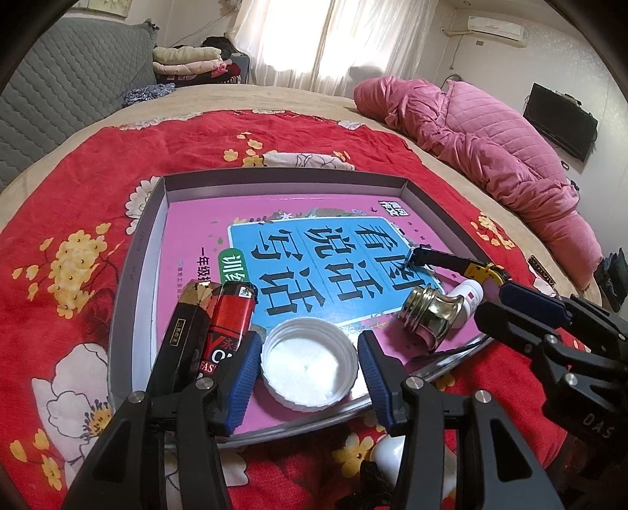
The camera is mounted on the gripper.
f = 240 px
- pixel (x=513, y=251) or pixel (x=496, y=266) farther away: pixel (x=513, y=251)
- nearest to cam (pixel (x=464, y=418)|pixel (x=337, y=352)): pixel (x=464, y=418)
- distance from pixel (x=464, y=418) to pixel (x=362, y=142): 545 mm
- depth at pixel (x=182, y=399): 63 mm
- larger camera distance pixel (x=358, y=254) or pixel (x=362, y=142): pixel (x=362, y=142)
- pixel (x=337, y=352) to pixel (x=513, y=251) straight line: 381 mm
